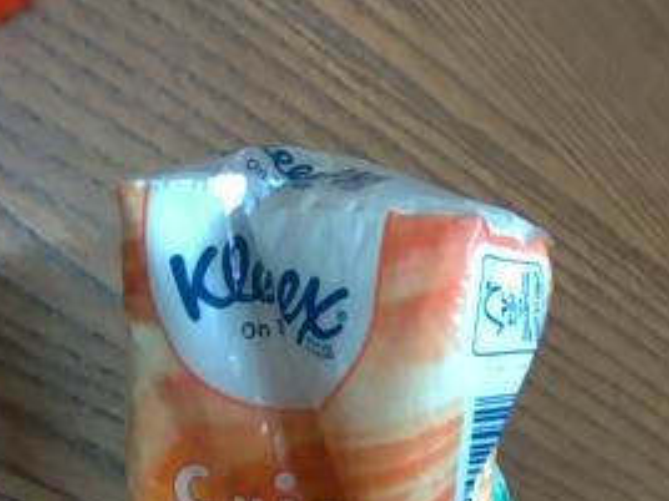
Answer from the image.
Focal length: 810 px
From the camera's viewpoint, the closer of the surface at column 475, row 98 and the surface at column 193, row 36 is the surface at column 193, row 36.
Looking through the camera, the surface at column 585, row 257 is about 0.281 m away.
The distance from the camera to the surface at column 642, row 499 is 0.279 m.
